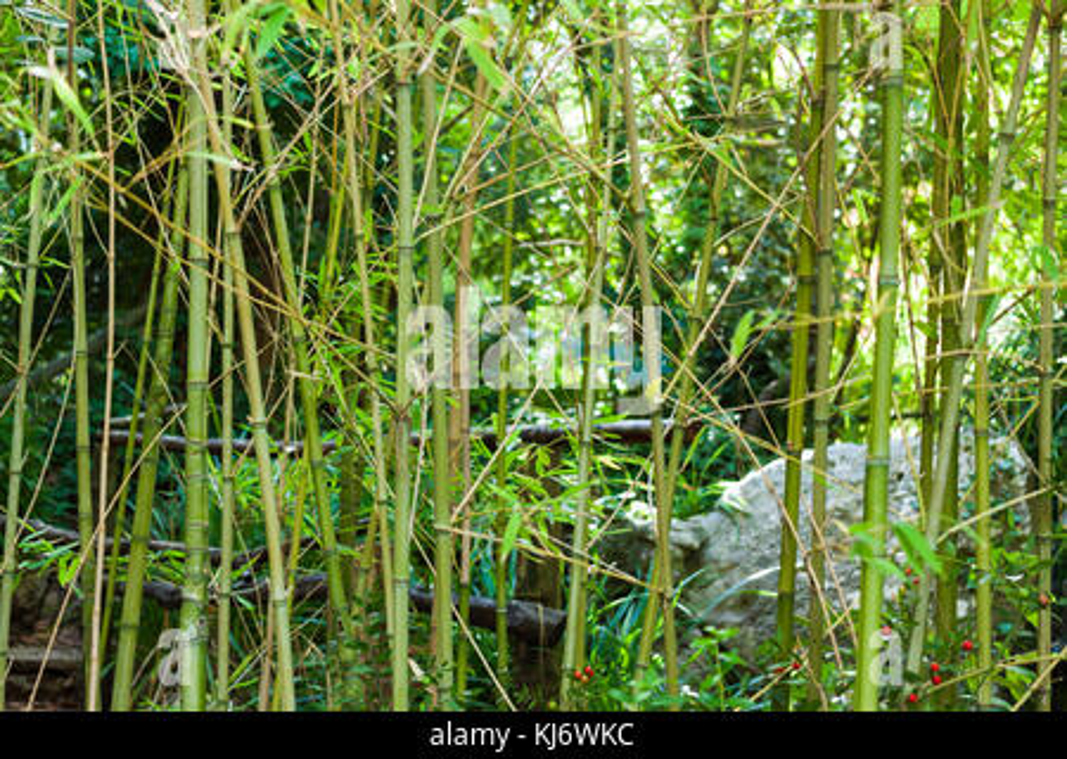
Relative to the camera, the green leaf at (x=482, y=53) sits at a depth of 2581 mm.
